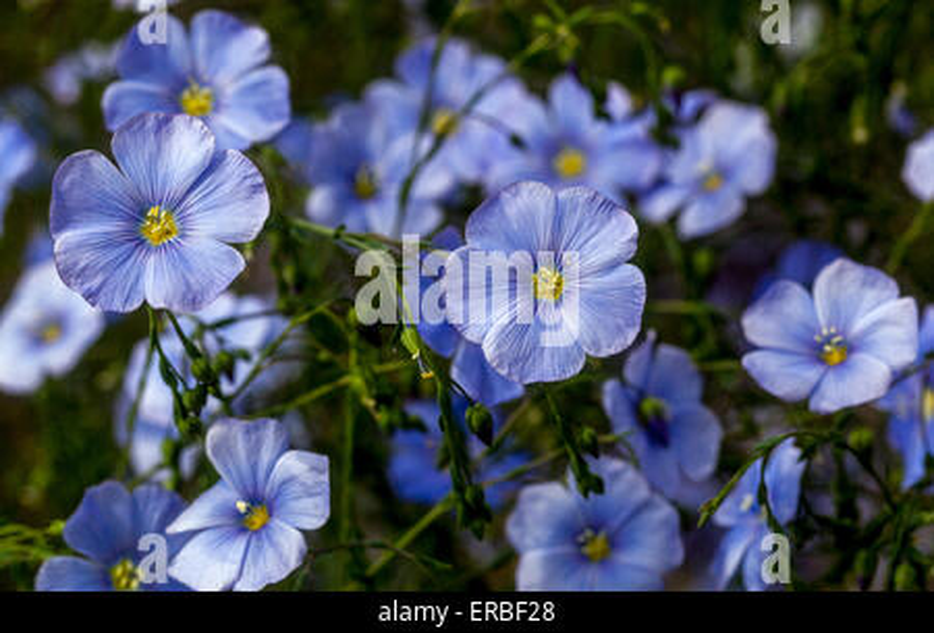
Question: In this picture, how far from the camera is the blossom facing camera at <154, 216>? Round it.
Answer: 23 centimetres

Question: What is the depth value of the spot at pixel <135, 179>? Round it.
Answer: 23 centimetres

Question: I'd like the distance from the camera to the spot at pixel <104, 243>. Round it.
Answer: 22 centimetres

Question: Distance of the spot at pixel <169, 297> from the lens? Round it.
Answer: 22 centimetres

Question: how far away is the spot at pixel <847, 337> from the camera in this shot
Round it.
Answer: 25 centimetres

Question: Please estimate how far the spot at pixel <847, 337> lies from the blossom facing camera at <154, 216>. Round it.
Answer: 10 centimetres

